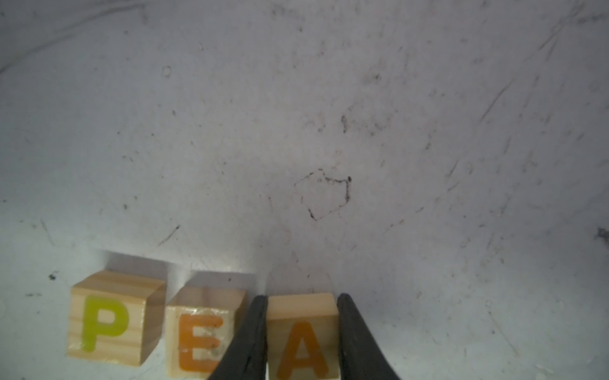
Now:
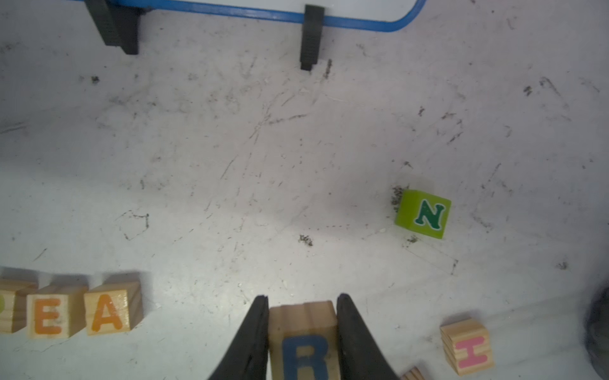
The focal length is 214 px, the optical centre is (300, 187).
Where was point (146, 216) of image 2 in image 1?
[346, 180]
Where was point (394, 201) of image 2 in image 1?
out of view
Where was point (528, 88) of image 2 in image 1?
out of view
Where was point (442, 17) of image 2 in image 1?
out of view
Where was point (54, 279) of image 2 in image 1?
[191, 277]
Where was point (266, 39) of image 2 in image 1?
out of view
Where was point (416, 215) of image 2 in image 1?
out of view
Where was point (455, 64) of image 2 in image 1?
out of view
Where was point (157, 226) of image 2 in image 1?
[365, 199]
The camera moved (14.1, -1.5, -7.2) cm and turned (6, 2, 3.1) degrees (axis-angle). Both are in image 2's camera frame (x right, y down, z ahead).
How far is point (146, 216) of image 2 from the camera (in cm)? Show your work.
Same point in image 1: (346, 180)
Lens distortion: small
With the camera's turn undone = (346, 180) rotated by (-6, -2, -3.1) degrees = (338, 200)
Disparity in x = 338 − 146 = 192 px
Pixels from centre = 338 − 300 = 38 px
Depth = (focal length × move right − pixels from centre × move ahead) / disparity = (214 × 14.1 − 38 × (-7.2)) / 192 = (3017.4 − (-273.6)) / 192 = 3291 / 192 = 17.1 cm
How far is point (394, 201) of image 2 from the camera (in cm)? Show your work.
Same point in image 1: out of view, so can't triangulate
Depth ≈ 18.3 cm
